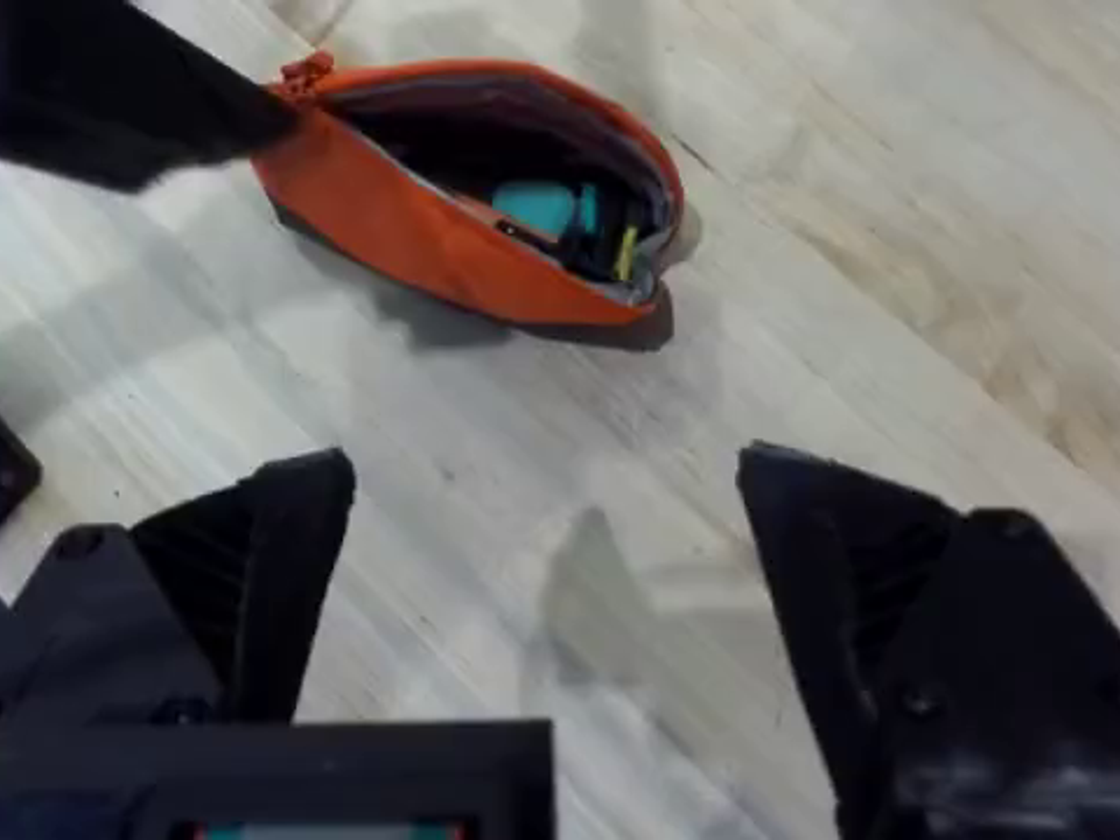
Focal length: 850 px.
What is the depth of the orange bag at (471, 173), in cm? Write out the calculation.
True size ≈ 11.0 cm
Edge pixels: (440, 296), (501, 61)
Size in pixels = √((501 - 440)² + (296 - 61)²) = 243 px
Distance from the camera = focal length × true size / size in pixels = 850 × 11.0 / 243 = 38.5 cm
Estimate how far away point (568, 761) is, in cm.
42.3
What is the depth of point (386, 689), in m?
0.447
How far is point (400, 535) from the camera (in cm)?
45.3
